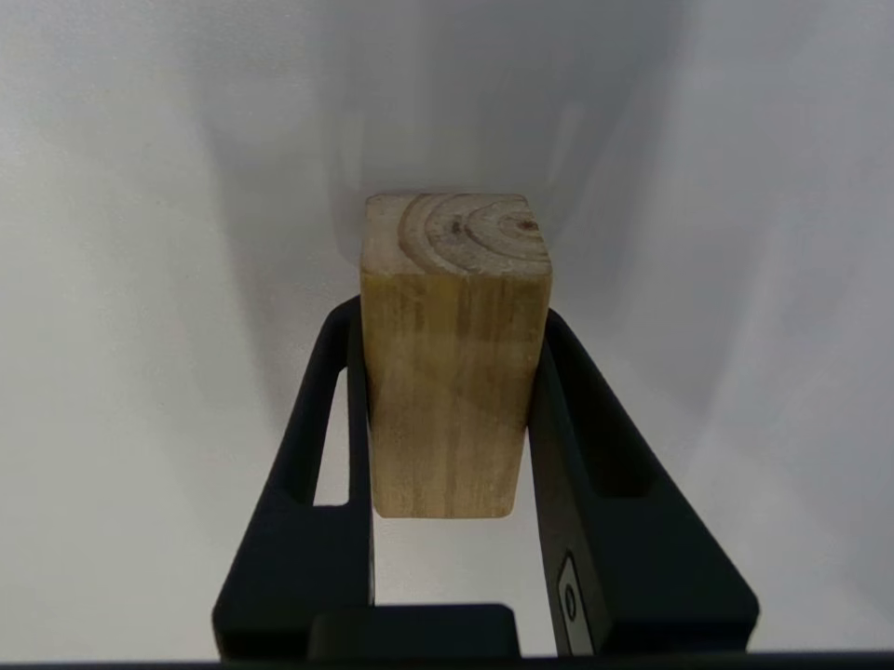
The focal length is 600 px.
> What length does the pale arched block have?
0.06 metres
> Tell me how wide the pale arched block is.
0.03 metres
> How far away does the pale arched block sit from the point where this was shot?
0.10 metres
